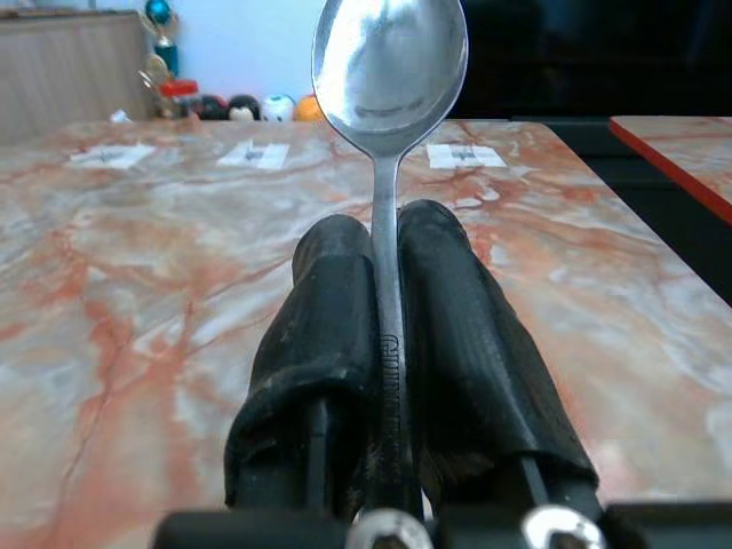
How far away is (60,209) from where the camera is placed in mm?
510

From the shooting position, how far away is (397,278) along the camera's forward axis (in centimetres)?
8.5

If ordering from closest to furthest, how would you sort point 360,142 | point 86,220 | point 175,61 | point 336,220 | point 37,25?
point 336,220
point 360,142
point 86,220
point 37,25
point 175,61

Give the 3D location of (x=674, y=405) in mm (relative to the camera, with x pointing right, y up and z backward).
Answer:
(177, -77, -260)

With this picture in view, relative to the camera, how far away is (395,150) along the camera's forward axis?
0.383ft

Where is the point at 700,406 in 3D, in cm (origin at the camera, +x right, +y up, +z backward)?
(19.2, -7.8, -26.1)

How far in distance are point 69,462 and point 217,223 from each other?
27.8cm

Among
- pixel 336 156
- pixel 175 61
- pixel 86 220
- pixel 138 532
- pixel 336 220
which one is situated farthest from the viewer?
pixel 175 61

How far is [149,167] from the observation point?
63.5 centimetres

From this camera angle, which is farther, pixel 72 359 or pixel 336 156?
pixel 336 156

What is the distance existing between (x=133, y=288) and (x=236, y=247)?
0.310ft

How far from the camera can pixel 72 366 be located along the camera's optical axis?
295mm

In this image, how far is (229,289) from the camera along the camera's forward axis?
0.37 m

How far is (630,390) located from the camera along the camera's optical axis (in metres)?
0.27

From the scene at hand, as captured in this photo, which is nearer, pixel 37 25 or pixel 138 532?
pixel 138 532

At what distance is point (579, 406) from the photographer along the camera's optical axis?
0.855ft

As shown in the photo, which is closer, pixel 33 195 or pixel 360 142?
pixel 360 142

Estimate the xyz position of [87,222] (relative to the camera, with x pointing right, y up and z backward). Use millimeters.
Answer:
(-287, 49, -479)

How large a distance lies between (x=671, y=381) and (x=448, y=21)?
26.4 cm

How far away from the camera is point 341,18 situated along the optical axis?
4.76 inches

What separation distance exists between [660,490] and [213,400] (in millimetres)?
235

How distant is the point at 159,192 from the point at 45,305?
0.23m
